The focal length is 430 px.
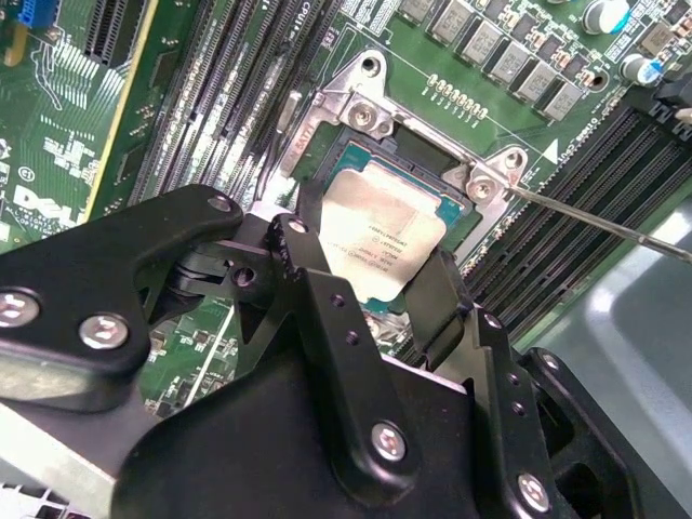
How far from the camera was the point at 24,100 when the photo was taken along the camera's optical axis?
0.434 ft

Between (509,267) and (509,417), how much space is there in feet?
0.302

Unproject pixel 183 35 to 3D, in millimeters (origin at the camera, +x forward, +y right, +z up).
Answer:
(117, -44, 61)

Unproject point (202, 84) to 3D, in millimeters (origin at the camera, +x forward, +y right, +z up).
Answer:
(129, -43, 52)

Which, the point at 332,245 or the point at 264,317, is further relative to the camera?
the point at 332,245

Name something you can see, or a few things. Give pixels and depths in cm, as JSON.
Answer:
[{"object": "cpu", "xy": [378, 243], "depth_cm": 15.0}, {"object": "open motherboard socket", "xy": [351, 108], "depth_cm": 13.0}]

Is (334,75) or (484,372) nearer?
(484,372)

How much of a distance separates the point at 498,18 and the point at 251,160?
85mm

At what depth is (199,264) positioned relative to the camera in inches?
4.01

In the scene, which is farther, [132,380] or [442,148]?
[442,148]

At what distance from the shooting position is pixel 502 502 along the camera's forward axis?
0.065 metres

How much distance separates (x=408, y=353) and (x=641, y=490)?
0.351 ft

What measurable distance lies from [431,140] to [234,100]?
6.2cm

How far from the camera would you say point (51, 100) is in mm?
132

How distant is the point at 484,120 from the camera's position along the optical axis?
136mm

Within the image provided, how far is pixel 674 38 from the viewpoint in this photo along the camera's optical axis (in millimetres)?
124

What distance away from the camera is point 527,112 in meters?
0.135

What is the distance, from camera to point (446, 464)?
0.237ft
